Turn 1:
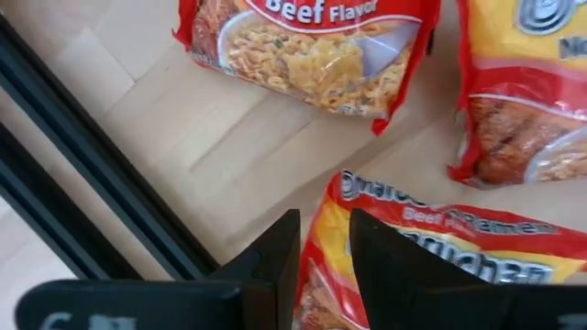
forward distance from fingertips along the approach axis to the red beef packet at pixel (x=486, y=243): 16 mm
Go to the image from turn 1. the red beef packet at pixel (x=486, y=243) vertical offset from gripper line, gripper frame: 21 mm down
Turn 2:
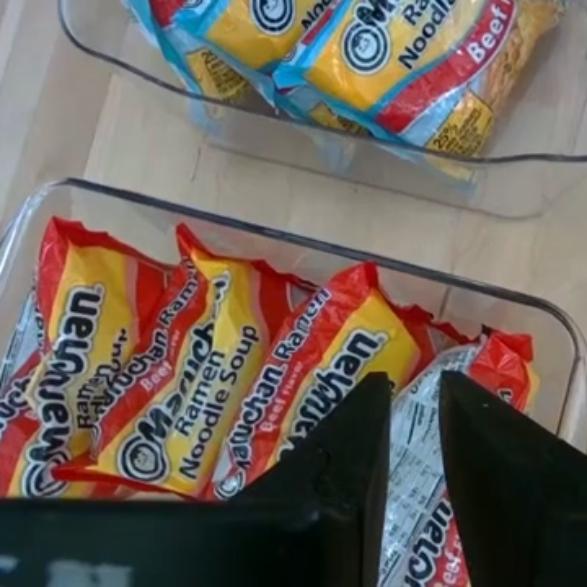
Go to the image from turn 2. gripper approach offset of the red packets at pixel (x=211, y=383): 100 mm
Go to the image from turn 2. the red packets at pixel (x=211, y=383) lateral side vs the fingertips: left
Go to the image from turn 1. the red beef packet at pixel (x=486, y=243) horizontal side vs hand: right
